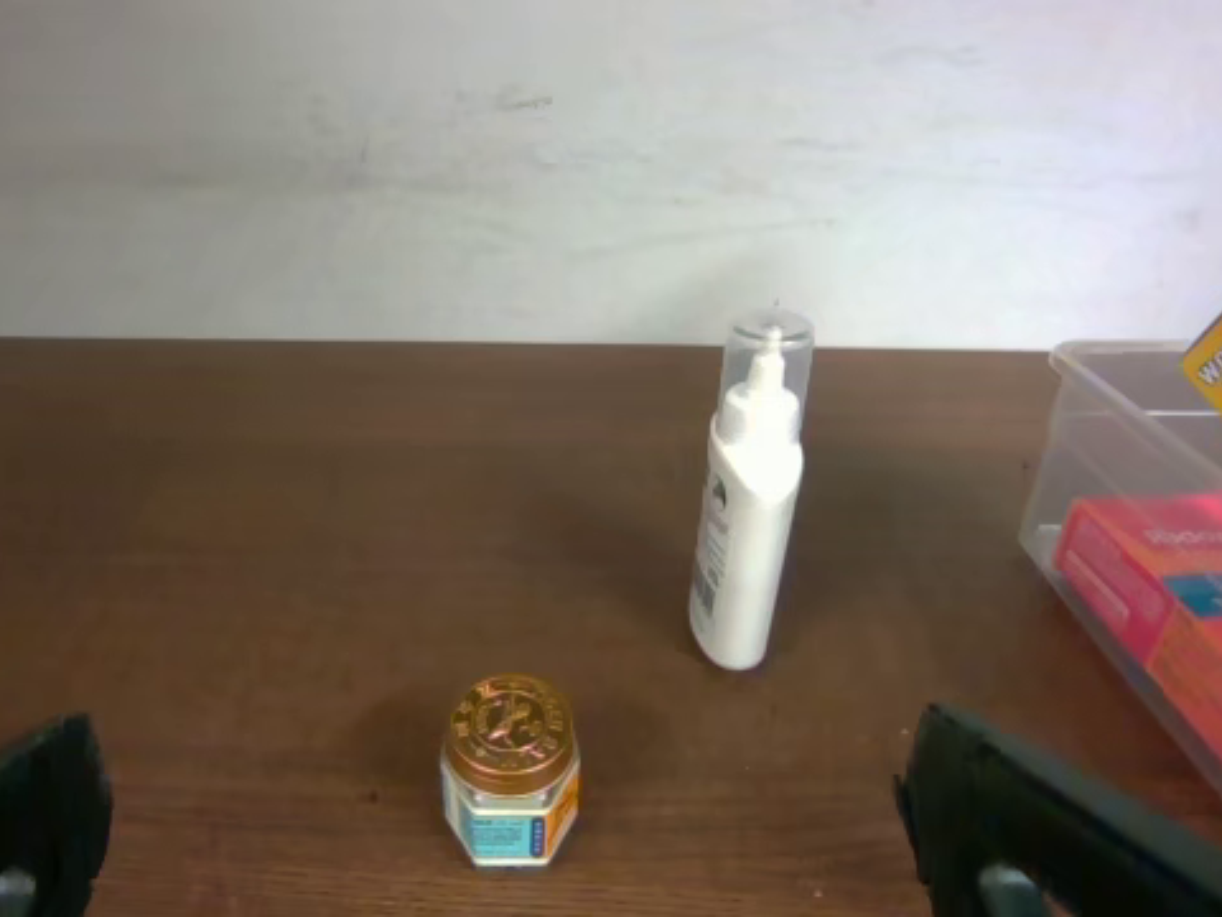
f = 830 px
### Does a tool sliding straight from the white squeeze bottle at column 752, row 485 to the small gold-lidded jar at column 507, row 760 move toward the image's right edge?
no

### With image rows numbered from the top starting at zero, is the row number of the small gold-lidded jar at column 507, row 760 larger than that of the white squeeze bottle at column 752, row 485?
yes

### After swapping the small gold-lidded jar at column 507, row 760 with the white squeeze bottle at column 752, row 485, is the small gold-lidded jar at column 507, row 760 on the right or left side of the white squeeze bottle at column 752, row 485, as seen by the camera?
right

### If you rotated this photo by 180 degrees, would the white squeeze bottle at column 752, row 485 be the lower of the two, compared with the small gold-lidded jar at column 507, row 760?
yes

